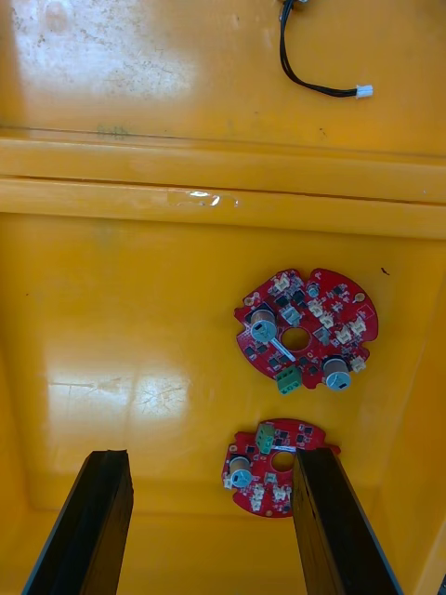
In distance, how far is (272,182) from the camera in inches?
6.09

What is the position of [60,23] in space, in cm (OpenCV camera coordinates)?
(-8.0, -13.8, 18.8)

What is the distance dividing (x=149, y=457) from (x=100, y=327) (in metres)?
0.122

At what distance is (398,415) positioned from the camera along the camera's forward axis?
0.928 feet

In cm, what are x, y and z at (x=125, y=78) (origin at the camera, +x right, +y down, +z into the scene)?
(-4.8, -11.4, 19.7)

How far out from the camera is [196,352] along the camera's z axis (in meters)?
0.259

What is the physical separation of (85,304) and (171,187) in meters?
0.126

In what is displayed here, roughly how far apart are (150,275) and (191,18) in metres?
0.144

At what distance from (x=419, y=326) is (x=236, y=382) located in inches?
5.32

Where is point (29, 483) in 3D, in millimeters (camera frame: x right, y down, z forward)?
(-158, 167, 308)

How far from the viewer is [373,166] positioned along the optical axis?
0.152 m

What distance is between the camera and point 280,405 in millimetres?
277

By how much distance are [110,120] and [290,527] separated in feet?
1.143

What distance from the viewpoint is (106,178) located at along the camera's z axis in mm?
154

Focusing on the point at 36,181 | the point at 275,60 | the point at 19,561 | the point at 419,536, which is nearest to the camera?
the point at 36,181

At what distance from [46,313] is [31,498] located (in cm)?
18.3

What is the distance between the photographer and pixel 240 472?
26.7cm

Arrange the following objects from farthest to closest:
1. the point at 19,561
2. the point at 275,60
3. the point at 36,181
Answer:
the point at 19,561 → the point at 275,60 → the point at 36,181

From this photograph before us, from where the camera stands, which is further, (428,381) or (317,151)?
(428,381)

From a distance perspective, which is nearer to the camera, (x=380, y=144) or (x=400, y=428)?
(x=380, y=144)

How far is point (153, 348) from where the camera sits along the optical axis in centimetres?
25.8

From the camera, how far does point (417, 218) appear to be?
0.160 m

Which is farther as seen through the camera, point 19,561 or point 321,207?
point 19,561
